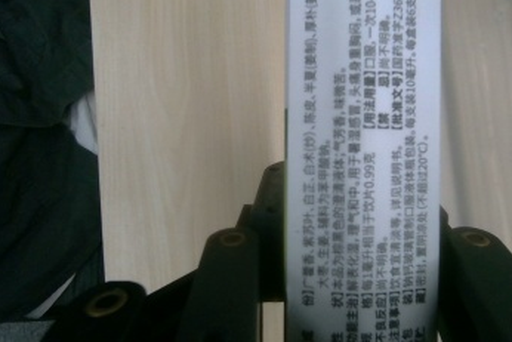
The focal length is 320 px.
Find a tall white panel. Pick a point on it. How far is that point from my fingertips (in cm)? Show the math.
Where the fingertips would meet: pixel (329, 182), depth ≈ 11.2 cm
Tall white panel: pixel (361, 156), depth ≈ 6.6 cm
Forward = object depth - fingertip depth = 6.6 - 11.2 = -4.6 cm
Right of the fingertips ≈ 0.3 cm
Down from the fingertips ≈ -0.8 cm
Straight-line distance = √(forward² + right² + down²) = √((-4.6)² + 0.3² + (-0.8)²) = 4.7 cm
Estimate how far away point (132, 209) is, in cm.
26.6
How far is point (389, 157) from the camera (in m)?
0.066
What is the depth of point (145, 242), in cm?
26.6
